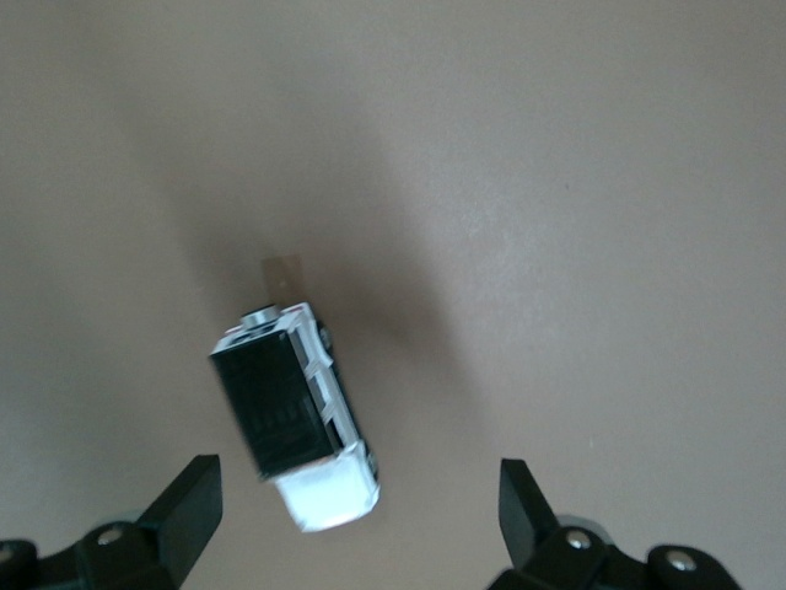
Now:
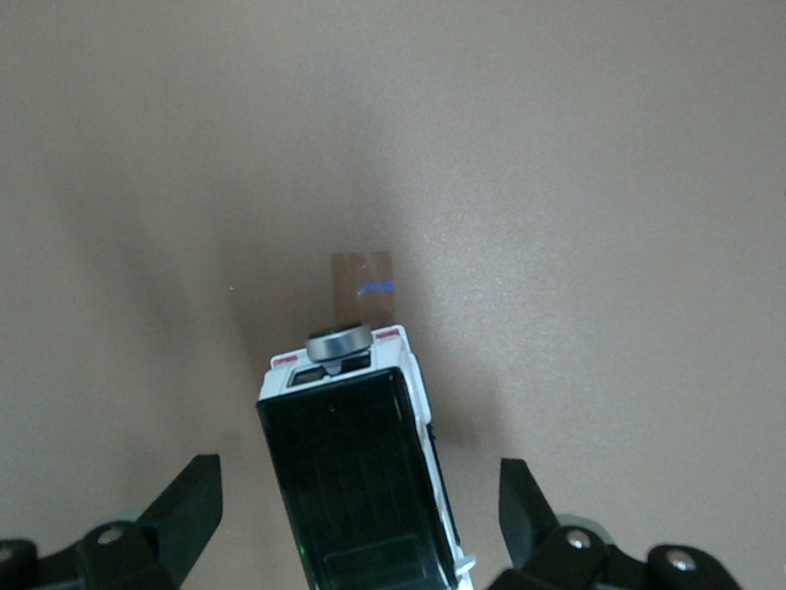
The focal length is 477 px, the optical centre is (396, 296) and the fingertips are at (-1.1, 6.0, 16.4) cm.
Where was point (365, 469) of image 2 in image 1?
[273, 388]
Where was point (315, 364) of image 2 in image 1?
[246, 332]
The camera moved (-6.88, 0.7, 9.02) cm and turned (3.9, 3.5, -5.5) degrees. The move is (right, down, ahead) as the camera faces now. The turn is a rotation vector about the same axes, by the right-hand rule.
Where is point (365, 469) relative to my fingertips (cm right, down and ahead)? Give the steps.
In image 1: (273, 388)
Lens distortion: small
Without the rotation = (273, 388) rotated by (-3.9, -3.5, 5.5) degrees = (229, 410)
Parallax in x = 229 - 365 = -136 px
Pixels from centre = 229 - 396 = -167 px
Depth = (focal length * move right - pixels from centre * move ahead) / parallax = (477 * (-6.88) - (-167) * 9.02) / (-136) = (-3281.76 - (-1506.34)) / (-136) = -1775.42 / (-136) = 13.1 cm
Right of the camera = (x - centre x) * depth / focal length = (365 - 396) * 13.1 / 477 = -0.9 cm
Down from the camera = (y - centre y) * depth / focal length = (469 - 296) * 13.1 / 477 = 4.8 cm
From the fingertips = (right, down, depth) - fingertips = (-0.9, 4.8, 13.1) - (-1.1, 6.0, 16.4) = (0.2, -1.2, -3.3) cm
Between the fingers? maybe
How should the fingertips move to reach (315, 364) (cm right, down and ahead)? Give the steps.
In image 1: (246, 332)
Lens distortion: small
Without the rotation = (246, 332) rotated by (-3.9, -3.5, 5.5) degrees = (208, 350)
Parallax in x = 208 - 315 = -107 px
Pixels from centre = 208 - 396 = -188 px
Depth = (focal length * move right - pixels from centre * move ahead) / parallax = (477 * (-6.88) - (-188) * 9.02) / (-107) = (-3281.76 - (-1695.76)) / (-107) = -1586 / (-107) = 14.8 cm
Right of the camera = (x - centre x) * depth / focal length = (315 - 396) * 14.8 / 477 = -2.5 cm
Down from the camera = (y - centre y) * depth / focal length = (364 - 296) * 14.8 / 477 = 2.1 cm
From the fingertips = (right, down, depth) - fingertips = (-2.5, 2.1, 14.8) - (-1.1, 6.0, 16.4) = (-1.4, -3.9, -1.6) cm
Between the fingers? no
